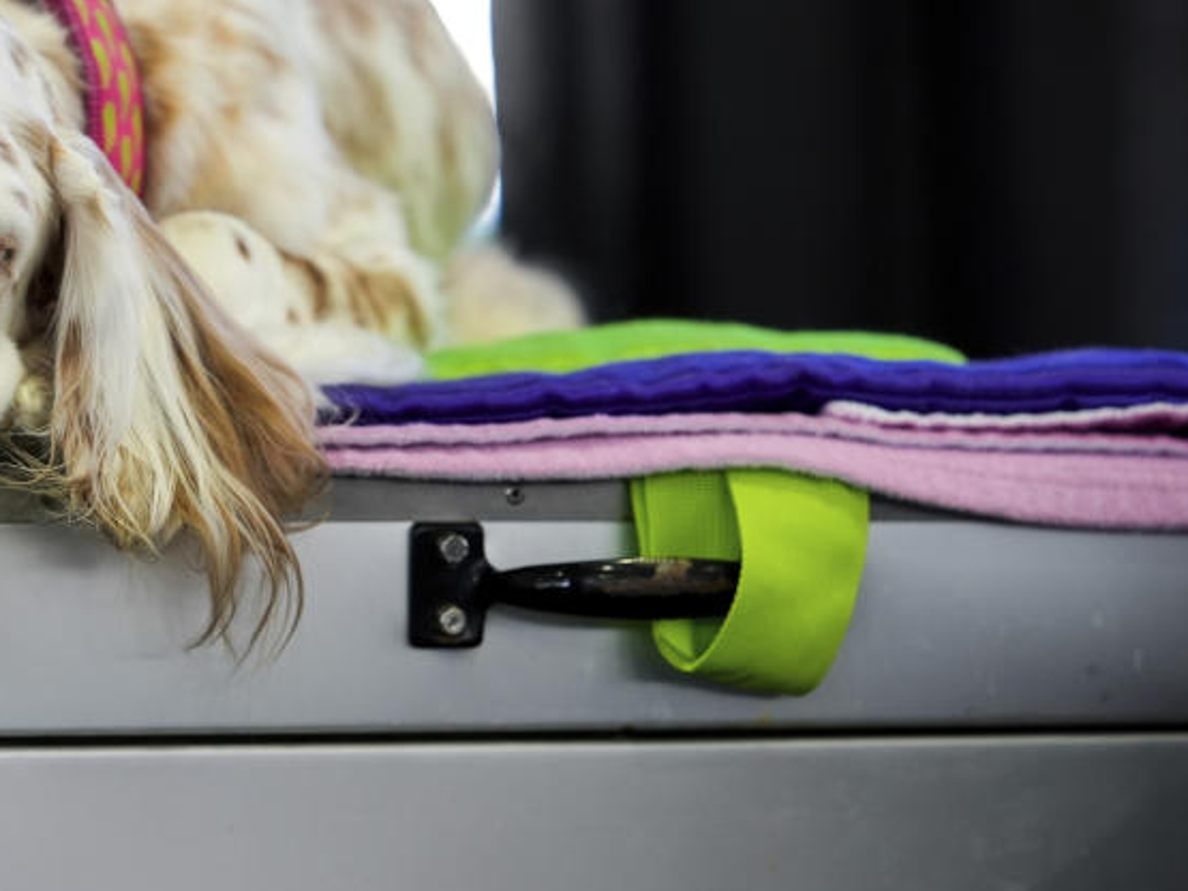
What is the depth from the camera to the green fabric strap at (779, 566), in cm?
250.6
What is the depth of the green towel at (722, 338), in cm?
276.7
